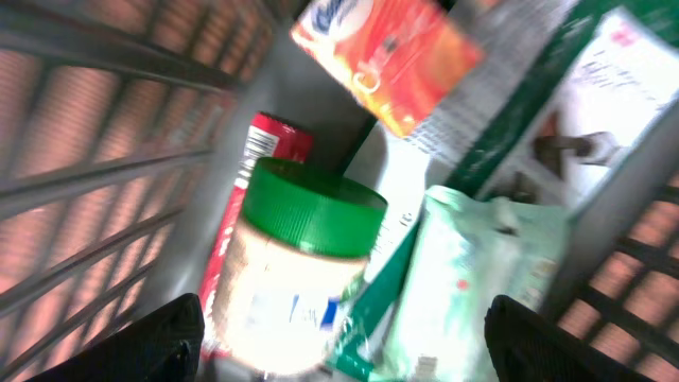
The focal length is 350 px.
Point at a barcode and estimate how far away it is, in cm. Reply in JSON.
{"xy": [262, 141], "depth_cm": 18.4}
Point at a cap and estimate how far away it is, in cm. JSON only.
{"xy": [310, 207], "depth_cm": 13.5}
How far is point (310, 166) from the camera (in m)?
0.193
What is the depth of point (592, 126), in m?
0.189
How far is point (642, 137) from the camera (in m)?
0.194
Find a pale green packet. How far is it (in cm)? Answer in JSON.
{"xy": [489, 245], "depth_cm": 17.7}
